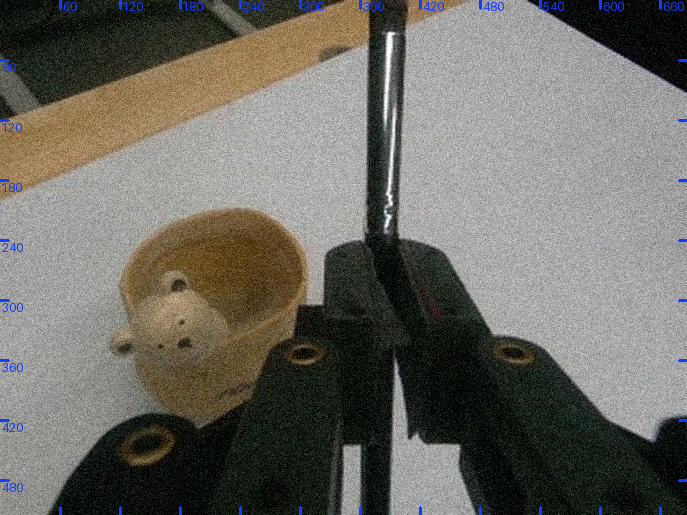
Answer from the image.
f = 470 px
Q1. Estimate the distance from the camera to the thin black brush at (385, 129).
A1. 10.4 centimeters

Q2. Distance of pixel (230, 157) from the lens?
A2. 33.8 centimeters

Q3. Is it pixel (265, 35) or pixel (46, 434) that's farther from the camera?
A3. pixel (265, 35)

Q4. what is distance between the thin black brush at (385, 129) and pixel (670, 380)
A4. 28.3 centimeters

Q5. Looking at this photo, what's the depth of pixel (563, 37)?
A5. 50.8 centimeters

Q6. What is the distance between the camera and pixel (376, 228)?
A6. 11.2 centimeters

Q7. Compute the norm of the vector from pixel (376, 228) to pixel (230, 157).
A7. 25.2 centimeters

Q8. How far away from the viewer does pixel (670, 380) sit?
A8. 28.6 centimeters

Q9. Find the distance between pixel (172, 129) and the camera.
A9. 34.6 centimeters

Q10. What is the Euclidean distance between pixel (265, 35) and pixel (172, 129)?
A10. 18.2 centimeters

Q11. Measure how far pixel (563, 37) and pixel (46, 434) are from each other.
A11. 57.8 centimeters

